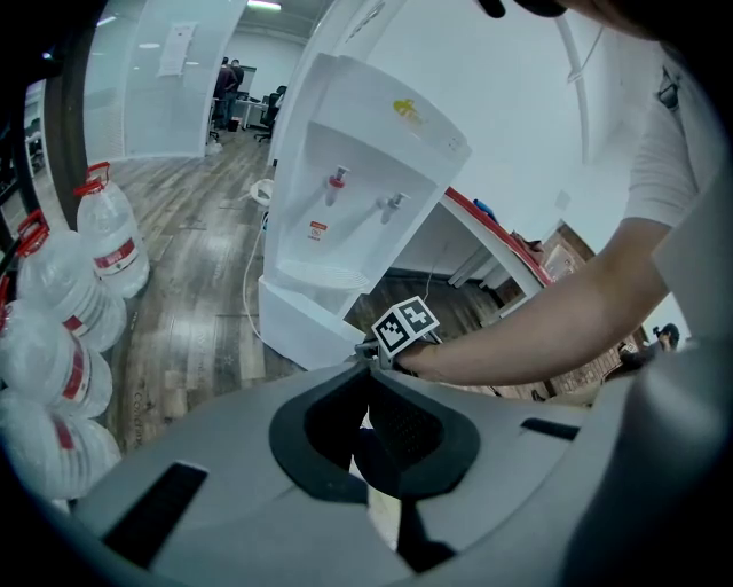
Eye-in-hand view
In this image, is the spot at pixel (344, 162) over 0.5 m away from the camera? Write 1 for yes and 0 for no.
0
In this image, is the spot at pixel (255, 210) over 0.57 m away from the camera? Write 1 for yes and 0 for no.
1
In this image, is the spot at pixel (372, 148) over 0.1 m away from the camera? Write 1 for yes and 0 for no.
1
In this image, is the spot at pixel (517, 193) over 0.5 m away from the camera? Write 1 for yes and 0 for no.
1
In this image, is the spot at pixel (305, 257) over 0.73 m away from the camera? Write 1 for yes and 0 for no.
0
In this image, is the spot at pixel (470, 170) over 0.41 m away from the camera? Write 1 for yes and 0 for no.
1
